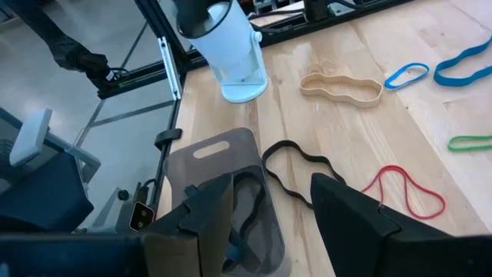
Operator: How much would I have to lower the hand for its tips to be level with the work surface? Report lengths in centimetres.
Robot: 22.8 centimetres.
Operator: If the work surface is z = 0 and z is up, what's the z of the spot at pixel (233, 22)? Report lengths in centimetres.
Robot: 16.0 centimetres.
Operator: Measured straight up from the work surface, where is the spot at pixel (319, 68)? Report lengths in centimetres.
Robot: 0.0 centimetres.
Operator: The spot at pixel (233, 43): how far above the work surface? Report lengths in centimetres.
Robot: 12.8 centimetres.
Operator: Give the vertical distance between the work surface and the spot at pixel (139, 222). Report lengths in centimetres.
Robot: 3.5 centimetres.
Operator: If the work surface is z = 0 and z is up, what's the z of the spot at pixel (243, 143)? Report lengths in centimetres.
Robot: 5.3 centimetres.
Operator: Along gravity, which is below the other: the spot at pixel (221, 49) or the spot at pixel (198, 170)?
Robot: The spot at pixel (198, 170).
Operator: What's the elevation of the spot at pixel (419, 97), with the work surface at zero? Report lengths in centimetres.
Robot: 0.0 centimetres.
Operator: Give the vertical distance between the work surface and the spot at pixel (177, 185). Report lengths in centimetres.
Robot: 3.1 centimetres.
